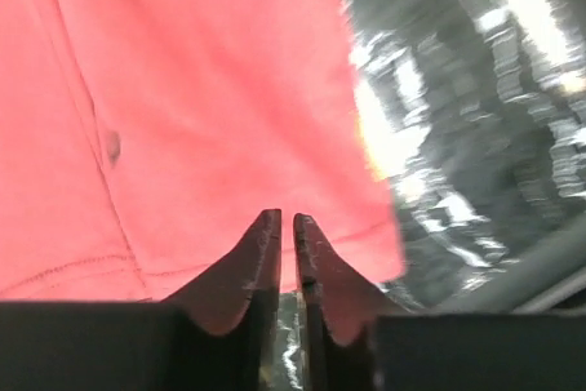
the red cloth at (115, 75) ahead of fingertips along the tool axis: 0.058 metres.
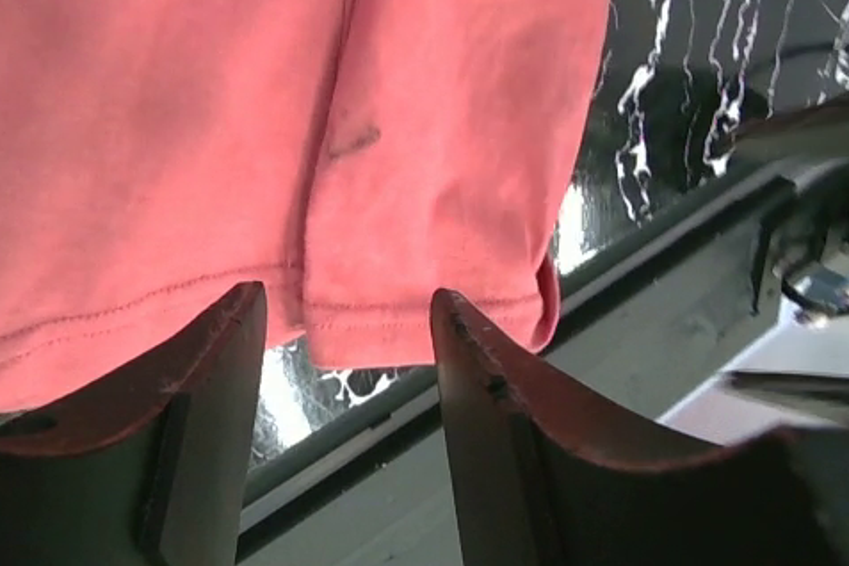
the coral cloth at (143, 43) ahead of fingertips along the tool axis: 0.060 metres.
